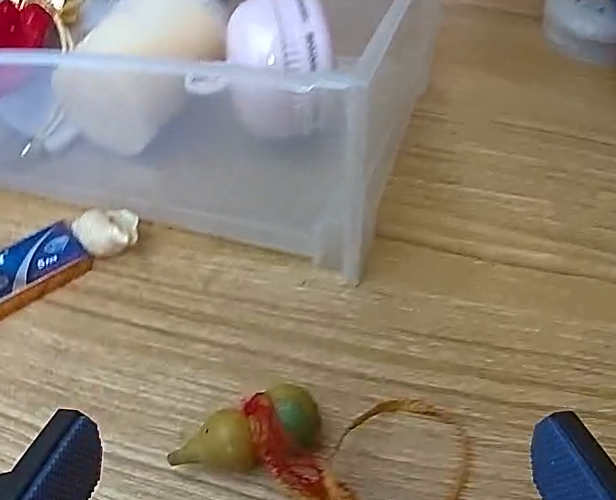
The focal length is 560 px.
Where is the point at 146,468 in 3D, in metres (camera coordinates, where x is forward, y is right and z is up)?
(0.145, -0.046, -0.061)

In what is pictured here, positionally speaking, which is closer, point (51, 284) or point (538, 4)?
point (51, 284)

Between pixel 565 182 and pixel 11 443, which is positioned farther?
pixel 565 182

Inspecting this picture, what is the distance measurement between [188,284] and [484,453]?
11.2cm

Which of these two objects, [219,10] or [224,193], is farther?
[219,10]

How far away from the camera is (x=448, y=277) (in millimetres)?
192

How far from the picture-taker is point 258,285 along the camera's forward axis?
0.631 ft

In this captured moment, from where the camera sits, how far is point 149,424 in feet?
0.508

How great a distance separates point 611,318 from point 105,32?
22.8 cm

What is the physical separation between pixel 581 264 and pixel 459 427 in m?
0.087

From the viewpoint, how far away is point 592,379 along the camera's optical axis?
16.0 centimetres

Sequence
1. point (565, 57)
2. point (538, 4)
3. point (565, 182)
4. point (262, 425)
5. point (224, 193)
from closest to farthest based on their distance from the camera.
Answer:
point (262, 425) → point (224, 193) → point (565, 182) → point (565, 57) → point (538, 4)

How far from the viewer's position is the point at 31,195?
23.1 centimetres

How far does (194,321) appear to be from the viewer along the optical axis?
0.182 meters

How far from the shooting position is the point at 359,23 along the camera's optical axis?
0.283 m

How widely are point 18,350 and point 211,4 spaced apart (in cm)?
15.5

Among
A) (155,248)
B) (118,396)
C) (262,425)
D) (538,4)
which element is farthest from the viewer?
(538,4)

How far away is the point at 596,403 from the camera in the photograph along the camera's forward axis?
0.504 ft

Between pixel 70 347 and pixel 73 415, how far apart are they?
85 mm

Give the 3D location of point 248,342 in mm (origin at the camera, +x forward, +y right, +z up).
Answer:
(175, -19, -29)

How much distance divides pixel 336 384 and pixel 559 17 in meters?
0.285

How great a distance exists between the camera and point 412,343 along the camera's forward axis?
17.3 centimetres

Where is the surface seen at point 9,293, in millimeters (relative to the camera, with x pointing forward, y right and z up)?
(182, -107, -15)
